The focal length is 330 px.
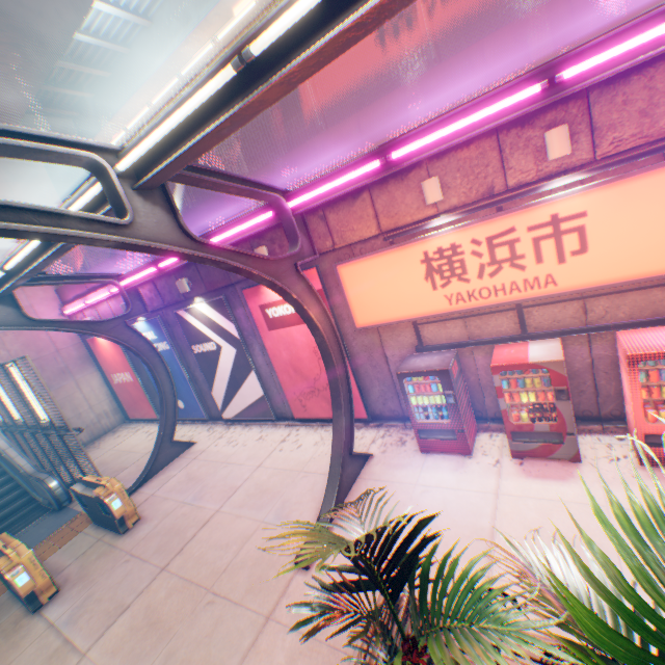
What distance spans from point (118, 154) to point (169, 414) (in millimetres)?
9269

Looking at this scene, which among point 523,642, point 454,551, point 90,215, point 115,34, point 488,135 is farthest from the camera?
point 115,34

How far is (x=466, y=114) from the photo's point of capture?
485 centimetres

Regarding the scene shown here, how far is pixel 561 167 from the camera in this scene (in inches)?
208

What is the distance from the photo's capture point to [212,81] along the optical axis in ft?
9.67

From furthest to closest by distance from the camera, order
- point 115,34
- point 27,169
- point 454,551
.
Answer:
point 27,169
point 115,34
point 454,551

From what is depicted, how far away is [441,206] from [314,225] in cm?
288

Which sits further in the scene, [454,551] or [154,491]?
[154,491]

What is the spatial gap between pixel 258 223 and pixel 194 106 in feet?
13.8

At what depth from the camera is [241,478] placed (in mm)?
8906

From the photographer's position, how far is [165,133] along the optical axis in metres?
3.45

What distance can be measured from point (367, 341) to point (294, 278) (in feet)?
8.85

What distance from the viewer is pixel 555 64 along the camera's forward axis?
4.22 metres

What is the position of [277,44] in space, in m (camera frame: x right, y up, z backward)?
(-0.46, 2.46, -2.83)

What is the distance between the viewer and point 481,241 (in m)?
6.01

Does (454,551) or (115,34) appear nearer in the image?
(454,551)

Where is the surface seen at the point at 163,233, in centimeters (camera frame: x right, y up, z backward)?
(-226, 133, -445)

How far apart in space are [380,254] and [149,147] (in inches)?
179

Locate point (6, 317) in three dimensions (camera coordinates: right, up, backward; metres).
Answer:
(-8.15, 0.38, -8.32)

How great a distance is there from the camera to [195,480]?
957 cm

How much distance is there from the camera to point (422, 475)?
22.5 ft

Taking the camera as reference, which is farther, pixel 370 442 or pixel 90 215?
pixel 370 442

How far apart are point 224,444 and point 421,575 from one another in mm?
9727
